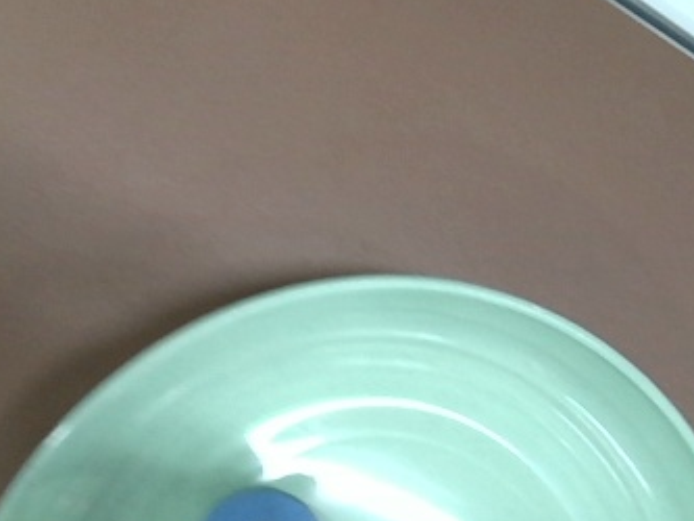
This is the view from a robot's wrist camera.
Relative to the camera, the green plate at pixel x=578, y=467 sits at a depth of 8.0 in.
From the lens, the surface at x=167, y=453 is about 7.0 in away.
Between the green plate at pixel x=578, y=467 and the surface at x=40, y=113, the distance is 6.2 in.
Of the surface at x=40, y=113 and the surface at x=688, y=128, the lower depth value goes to the surface at x=40, y=113.
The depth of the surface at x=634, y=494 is 8.0 in.
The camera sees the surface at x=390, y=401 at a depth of 7.7 in.
